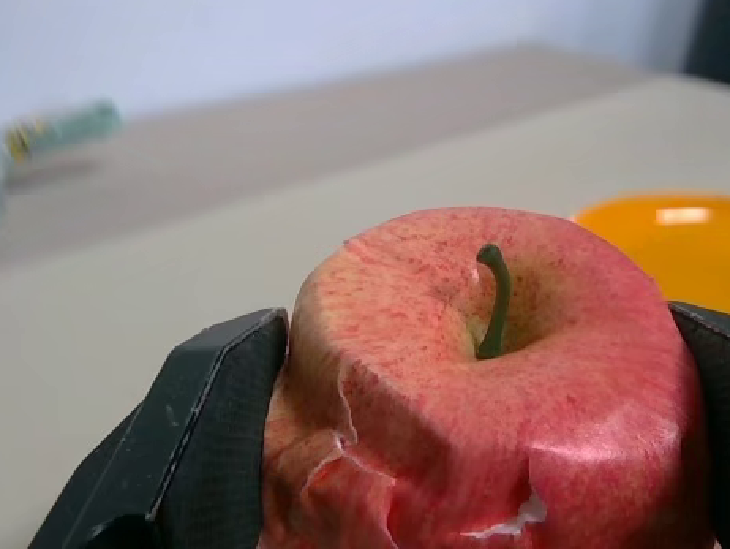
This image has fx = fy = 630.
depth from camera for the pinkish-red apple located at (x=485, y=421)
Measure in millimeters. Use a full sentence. The camera is separated from the pinkish-red apple located at (x=485, y=421) by 70 millimeters.
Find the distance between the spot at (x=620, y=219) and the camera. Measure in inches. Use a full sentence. In this image, the depth of the spot at (x=620, y=219) is roughly 13.2 inches.
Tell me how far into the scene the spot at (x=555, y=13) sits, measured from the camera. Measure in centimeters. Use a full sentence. Looking through the camera, the spot at (x=555, y=13) is about 81.3 centimeters away.
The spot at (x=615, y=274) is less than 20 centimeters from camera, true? yes
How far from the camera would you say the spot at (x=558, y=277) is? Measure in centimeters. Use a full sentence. The spot at (x=558, y=277) has a depth from the camera of 10.0 centimeters.
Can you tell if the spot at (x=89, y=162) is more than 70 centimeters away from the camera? no
